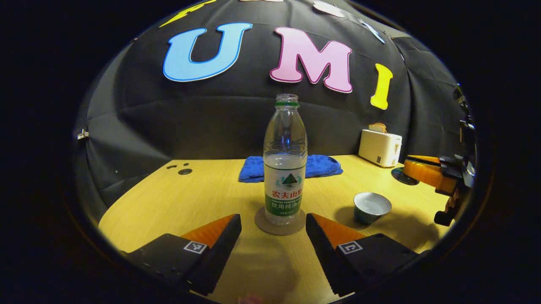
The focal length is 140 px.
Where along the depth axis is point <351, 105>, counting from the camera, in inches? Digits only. 18.1
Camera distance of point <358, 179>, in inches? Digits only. 14.2
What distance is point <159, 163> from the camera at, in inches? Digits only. 17.2
